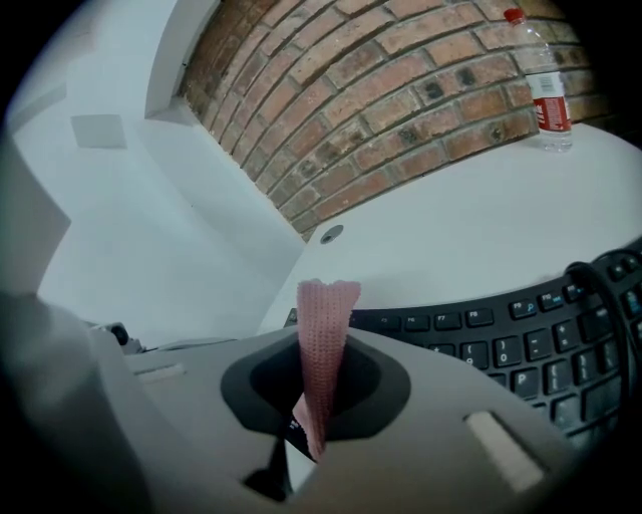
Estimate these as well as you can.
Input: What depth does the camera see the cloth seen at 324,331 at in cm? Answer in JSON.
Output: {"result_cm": 6.7}
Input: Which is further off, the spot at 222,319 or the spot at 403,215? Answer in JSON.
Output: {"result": "spot at 222,319"}
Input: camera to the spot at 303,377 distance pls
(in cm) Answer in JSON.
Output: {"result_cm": 8.1}
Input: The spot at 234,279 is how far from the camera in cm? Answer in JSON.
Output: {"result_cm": 38.4}
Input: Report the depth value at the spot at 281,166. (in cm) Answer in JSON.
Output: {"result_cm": 37.6}
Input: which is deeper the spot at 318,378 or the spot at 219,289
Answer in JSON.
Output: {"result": "spot at 219,289"}
